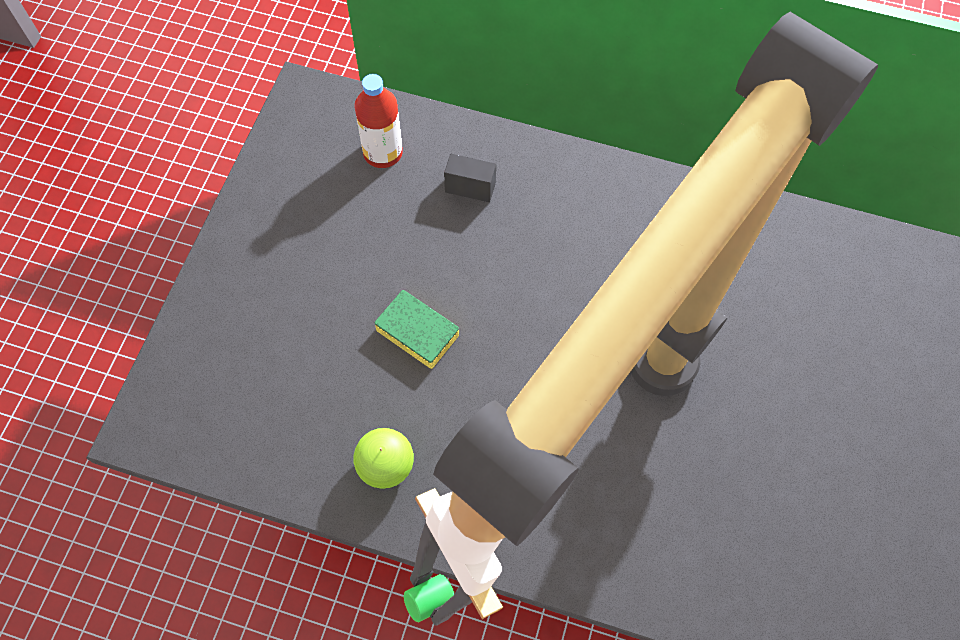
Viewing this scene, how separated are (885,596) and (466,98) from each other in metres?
1.30

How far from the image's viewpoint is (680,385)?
1347 millimetres

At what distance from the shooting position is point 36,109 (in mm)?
2322

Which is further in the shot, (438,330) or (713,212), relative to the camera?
(438,330)

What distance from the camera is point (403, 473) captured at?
1270 millimetres

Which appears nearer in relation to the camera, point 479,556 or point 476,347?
point 479,556

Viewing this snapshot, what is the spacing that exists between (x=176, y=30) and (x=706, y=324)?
5.947ft

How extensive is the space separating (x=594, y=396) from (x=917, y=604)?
81.2cm

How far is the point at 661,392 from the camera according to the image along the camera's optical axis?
136.0cm

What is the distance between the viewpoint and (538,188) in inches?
59.96

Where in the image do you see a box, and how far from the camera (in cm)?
(470, 177), 146.1 cm

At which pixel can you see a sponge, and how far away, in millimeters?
[417,329], 1384 millimeters

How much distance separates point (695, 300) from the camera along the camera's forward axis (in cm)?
112.5

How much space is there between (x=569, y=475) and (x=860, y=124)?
1.32 meters

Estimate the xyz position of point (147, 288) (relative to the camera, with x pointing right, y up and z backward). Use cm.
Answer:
(-76.1, 7.2, -211.9)

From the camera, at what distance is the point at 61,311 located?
2093 millimetres

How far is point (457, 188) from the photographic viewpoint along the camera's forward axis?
4.910ft

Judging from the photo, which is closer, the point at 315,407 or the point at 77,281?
the point at 315,407

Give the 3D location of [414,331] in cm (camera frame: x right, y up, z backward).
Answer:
(-9.8, -1.7, -138.3)
